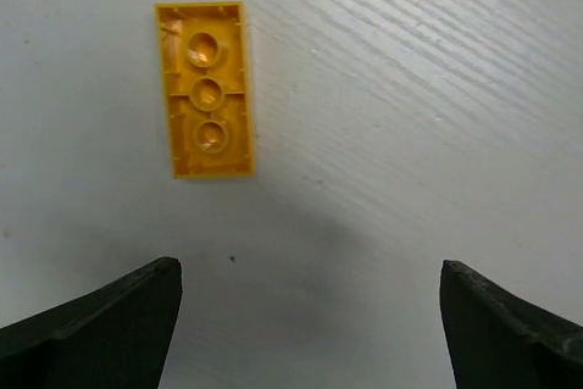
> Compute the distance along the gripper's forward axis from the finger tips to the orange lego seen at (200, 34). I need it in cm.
7.9 centimeters
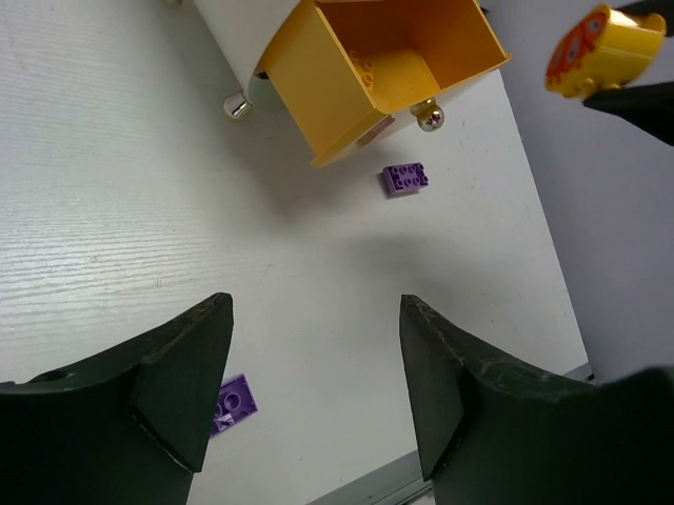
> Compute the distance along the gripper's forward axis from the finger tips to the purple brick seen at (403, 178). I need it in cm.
30.8 centimeters
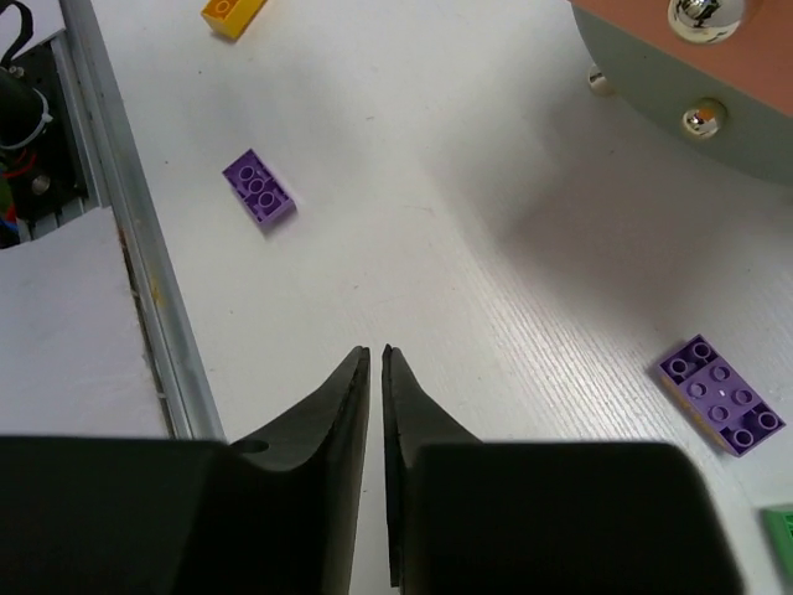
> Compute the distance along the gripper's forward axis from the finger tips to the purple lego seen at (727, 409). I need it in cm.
4.3 centimeters
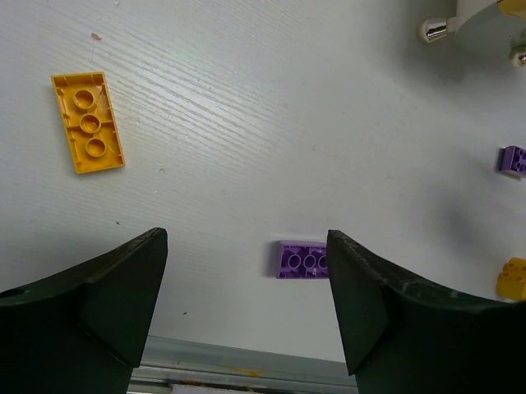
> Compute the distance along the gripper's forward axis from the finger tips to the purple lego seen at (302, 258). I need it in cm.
6.3 centimeters
